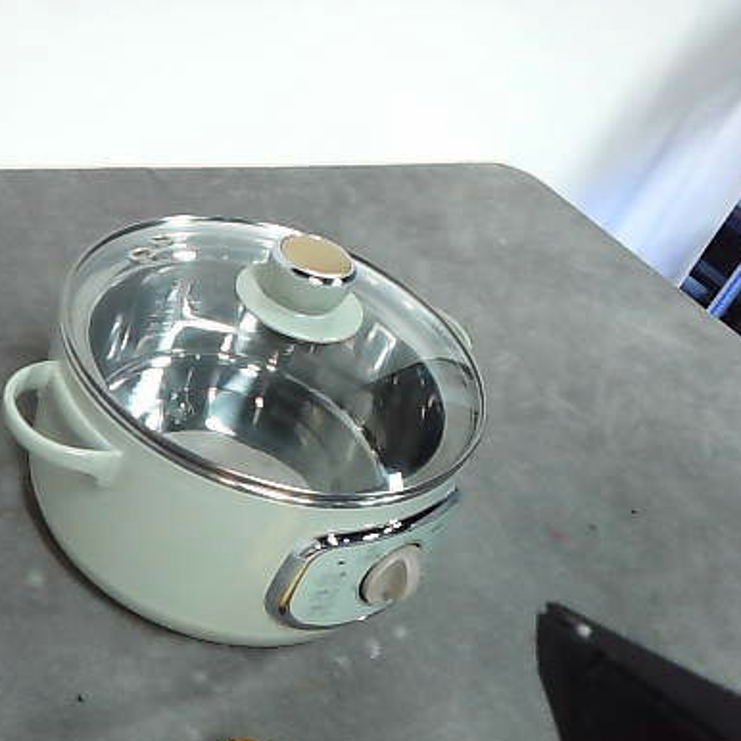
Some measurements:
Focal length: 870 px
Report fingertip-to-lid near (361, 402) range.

~444mm

